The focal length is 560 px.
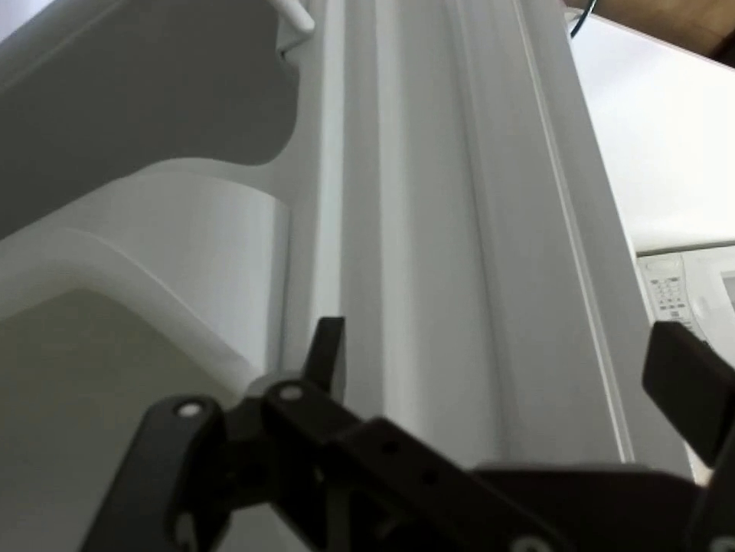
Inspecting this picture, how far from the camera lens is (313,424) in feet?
0.341

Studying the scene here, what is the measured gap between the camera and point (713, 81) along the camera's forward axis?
0.857 m

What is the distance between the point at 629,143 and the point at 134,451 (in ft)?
3.401

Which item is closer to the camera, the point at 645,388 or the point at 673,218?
the point at 645,388

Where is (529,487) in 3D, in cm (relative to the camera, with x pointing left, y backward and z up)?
(-2.6, -9.0, -3.4)

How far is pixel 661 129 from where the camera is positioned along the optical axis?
3.085ft

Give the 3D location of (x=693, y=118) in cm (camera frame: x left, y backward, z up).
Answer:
(-54.3, -91.8, 26.2)

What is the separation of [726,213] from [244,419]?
1301 mm

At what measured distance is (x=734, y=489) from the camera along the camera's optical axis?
0.259 ft

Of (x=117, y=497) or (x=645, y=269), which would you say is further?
(x=645, y=269)

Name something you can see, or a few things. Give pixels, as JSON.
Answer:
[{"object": "ajar top fridge door", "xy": [431, 192]}]

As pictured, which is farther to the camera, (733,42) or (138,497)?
(733,42)

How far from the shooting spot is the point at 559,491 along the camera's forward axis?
8.9 centimetres

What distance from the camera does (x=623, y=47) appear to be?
80.1cm

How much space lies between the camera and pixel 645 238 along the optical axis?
1218 mm

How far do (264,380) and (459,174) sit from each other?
0.106m

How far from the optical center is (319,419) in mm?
105

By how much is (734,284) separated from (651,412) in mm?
1277
